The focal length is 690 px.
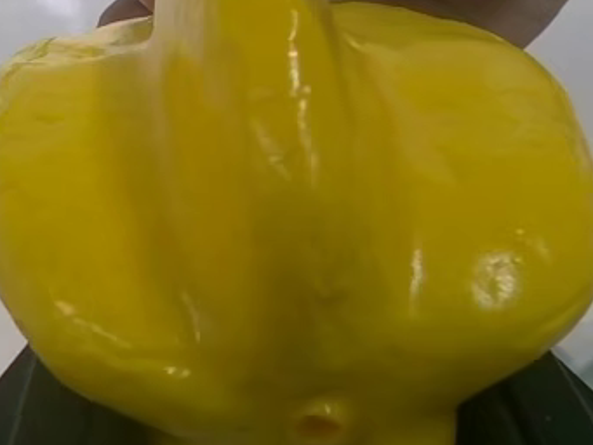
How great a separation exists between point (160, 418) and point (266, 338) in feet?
0.04

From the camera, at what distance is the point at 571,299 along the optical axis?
0.210ft

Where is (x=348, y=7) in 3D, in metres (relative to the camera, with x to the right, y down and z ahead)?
(0.006, -0.027, 0.088)

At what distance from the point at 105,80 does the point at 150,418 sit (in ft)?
0.11

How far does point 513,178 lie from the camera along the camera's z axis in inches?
2.56

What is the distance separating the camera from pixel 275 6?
0.187 ft

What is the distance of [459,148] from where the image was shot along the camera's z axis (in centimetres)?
6.6

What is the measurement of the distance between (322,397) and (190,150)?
25mm

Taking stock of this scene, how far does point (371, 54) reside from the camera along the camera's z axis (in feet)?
0.23

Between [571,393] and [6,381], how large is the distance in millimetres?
54

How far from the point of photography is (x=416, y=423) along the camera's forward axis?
6.8 centimetres

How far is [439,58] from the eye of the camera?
0.240ft

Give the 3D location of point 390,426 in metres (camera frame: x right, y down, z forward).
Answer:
(0.009, 0.019, 0.067)

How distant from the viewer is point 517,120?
0.07 meters

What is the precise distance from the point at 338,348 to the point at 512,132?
27mm

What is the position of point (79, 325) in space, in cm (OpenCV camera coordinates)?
(-1.8, 0.9, 5.6)

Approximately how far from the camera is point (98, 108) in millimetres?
64

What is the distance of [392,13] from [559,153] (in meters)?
0.03
